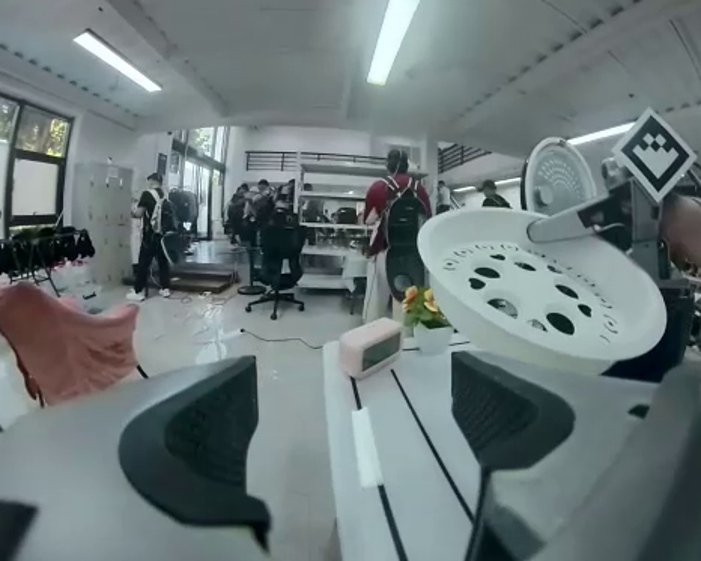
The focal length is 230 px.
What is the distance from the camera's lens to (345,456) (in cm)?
25.0

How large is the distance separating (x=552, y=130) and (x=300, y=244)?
14.389 ft

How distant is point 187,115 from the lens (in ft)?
8.570

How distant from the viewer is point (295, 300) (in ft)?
9.070

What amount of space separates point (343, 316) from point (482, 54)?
3.224 metres

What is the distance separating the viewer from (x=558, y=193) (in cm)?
35.1

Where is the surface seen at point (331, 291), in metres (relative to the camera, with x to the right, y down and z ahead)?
(-0.280, 0.159, 3.382)

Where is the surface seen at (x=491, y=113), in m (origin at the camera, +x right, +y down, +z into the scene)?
(2.037, -2.354, 2.385)

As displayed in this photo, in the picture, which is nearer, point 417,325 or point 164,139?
point 417,325

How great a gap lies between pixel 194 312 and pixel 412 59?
3.707 meters

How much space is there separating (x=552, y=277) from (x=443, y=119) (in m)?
4.080

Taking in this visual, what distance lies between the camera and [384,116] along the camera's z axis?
308.3 centimetres

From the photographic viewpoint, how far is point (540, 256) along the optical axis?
0.704 ft

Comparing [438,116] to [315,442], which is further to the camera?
[438,116]

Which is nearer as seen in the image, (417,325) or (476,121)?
(417,325)

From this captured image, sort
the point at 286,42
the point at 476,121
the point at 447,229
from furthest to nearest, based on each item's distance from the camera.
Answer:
the point at 476,121
the point at 286,42
the point at 447,229

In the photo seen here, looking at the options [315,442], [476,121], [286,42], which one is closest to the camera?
[315,442]

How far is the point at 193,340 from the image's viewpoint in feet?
5.907

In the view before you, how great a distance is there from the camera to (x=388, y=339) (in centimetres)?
42.7

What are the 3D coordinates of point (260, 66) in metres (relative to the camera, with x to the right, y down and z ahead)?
(-1.084, -2.431, 1.850)

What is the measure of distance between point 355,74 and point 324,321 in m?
2.898

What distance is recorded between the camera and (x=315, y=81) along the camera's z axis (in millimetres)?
2196

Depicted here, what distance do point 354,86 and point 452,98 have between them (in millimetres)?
1377
